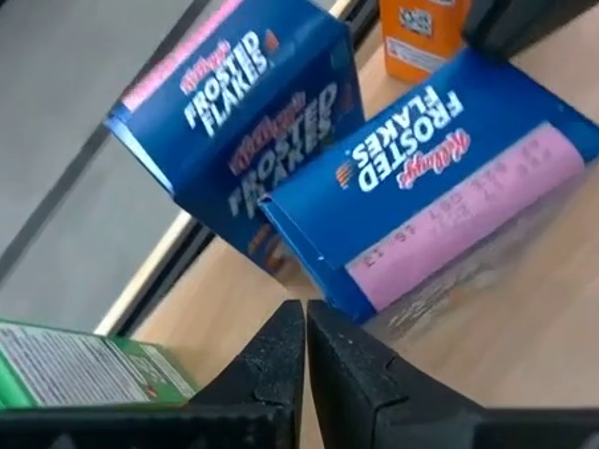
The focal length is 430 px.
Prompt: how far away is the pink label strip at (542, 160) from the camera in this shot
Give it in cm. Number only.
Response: 9

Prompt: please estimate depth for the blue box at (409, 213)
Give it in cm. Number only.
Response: 9

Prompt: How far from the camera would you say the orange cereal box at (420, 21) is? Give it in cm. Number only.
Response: 19

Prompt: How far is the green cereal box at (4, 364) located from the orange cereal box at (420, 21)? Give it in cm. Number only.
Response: 21

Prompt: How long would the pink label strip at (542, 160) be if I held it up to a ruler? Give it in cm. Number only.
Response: 5

